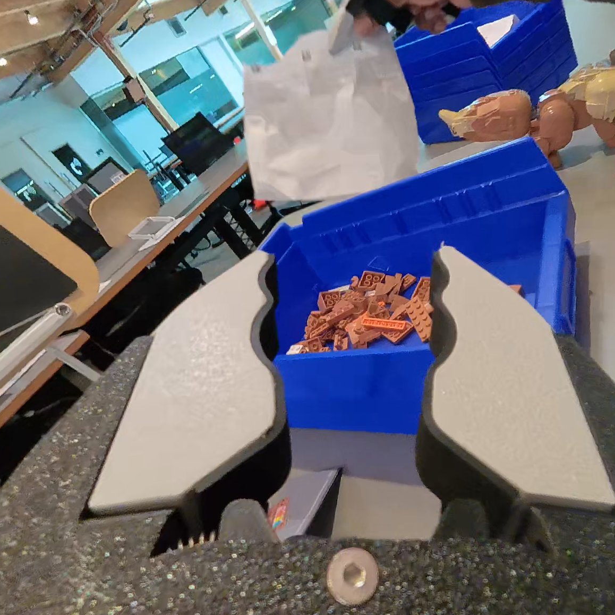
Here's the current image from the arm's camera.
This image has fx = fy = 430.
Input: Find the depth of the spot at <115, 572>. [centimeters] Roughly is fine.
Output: 6 centimeters, roughly.
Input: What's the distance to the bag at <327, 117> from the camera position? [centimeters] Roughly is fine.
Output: Estimated at 50 centimeters.
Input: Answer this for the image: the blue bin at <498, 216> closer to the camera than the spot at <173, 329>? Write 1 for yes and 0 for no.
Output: 0
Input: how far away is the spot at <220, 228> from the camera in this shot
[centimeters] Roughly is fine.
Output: 261 centimeters or so.
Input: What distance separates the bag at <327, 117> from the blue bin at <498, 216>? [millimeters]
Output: Looks like 258 millimeters.
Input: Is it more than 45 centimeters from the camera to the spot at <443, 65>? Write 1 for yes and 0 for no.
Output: 1
